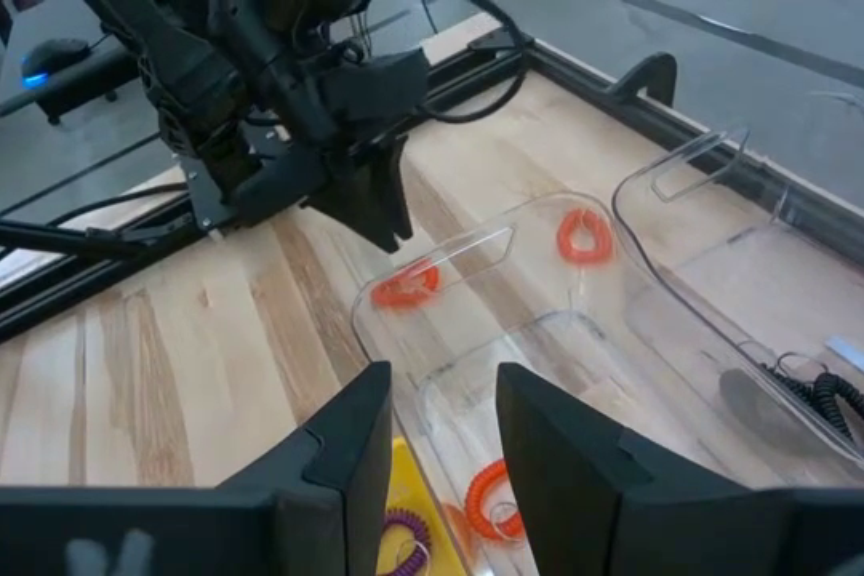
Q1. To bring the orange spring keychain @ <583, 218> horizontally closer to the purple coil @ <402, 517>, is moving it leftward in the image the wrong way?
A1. No.

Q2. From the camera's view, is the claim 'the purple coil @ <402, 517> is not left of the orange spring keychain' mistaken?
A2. Yes.

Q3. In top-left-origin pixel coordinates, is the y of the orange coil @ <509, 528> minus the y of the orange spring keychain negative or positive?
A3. Positive.

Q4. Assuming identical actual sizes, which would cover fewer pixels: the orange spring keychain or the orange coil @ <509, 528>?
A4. The orange spring keychain.

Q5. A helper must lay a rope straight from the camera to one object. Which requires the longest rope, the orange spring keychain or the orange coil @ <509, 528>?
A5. The orange spring keychain.

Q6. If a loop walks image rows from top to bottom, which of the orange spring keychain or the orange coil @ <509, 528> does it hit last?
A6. The orange coil.

